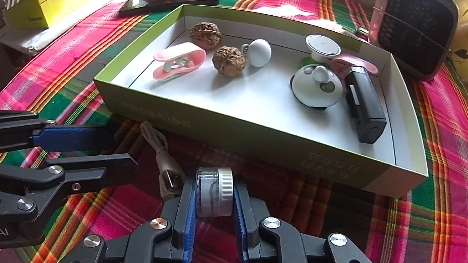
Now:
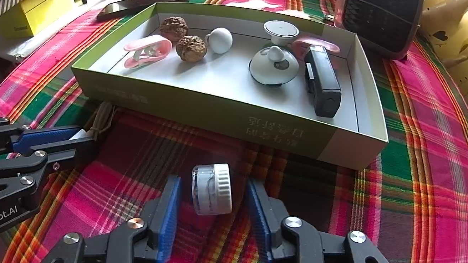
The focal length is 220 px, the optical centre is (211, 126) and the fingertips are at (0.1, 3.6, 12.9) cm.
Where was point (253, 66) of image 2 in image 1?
[295, 84]
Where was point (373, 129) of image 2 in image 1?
[412, 161]
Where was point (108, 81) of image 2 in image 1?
[136, 99]
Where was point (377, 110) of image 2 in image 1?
[417, 142]
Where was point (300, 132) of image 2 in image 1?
[356, 168]
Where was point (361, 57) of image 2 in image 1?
[398, 81]
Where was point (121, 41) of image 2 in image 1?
[148, 47]
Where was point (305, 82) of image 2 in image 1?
[347, 105]
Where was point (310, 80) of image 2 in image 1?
[355, 105]
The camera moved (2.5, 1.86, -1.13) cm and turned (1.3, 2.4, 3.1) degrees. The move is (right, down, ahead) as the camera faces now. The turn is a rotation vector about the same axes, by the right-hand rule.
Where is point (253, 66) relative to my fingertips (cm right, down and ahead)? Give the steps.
Match in image 1: (295, 84)
Lens distortion: too large to triangulate
Depth by eye ≈ 18.6 cm
Right of the camera = (x − centre x) × depth ÷ focal length = (253 − 211) × 18.6 ÷ 220 = 3.6 cm
Down from the camera = (y − centre y) × depth ÷ focal length = (66 − 126) × 18.6 ÷ 220 = -5.1 cm
From the fingertips = (right, down, depth) − fingertips = (3.6, -5.1, 18.6) − (0.1, 3.6, 12.9) = (3.5, -8.7, 5.7) cm
Would closing now pinch that exact spot? no
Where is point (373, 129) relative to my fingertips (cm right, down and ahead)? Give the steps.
Match in image 1: (412, 161)
Lens distortion: too large to triangulate
Depth by eye ≈ 12.0 cm
Right of the camera ≈ 11.0 cm
Down from the camera ≈ 0.2 cm
From the fingertips = (right, down, depth) − fingertips = (11.0, 0.2, 12.0) − (0.1, 3.6, 12.9) = (10.9, -3.4, -0.9) cm
Would closing now pinch that exact spot? no
